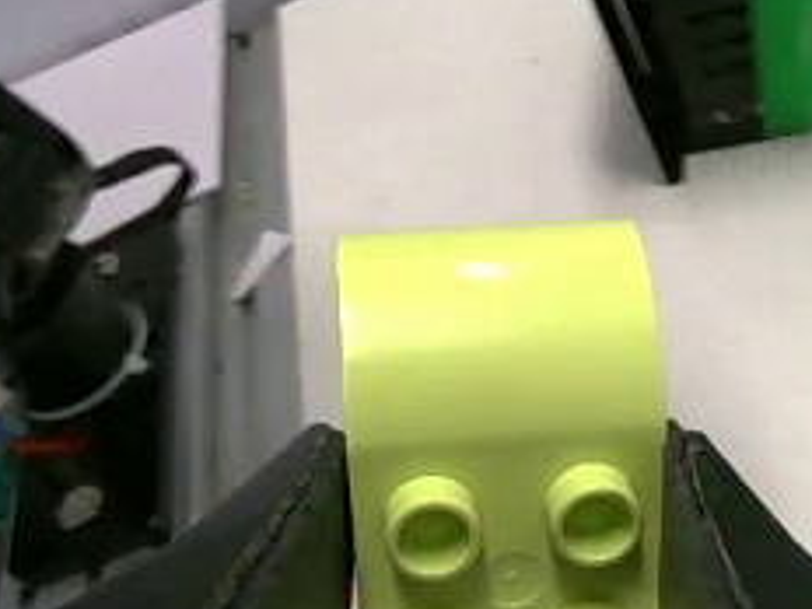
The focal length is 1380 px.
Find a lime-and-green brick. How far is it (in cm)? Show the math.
Position in the image: (502, 351)
Edges: (352, 475), (660, 459)
Apparent size = √((660 − 352)² + (475 − 459)²) = 308 px
Real size ≈ 3.0 cm
Distance from the camera = focal length × real size / apparent size = 1380 × 3.0 / 308 = 13.4 cm
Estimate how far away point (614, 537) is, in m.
0.138
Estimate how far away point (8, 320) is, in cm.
53.6
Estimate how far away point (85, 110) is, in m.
0.786
